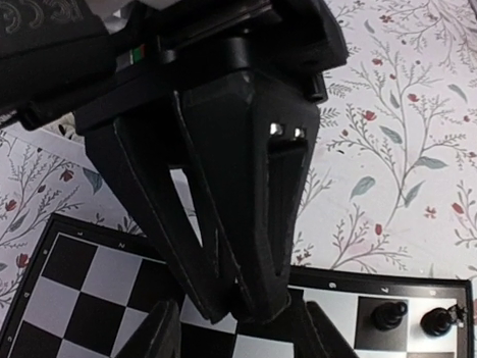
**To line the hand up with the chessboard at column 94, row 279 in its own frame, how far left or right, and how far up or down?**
Move 86 millimeters to the left and 69 millimeters down.

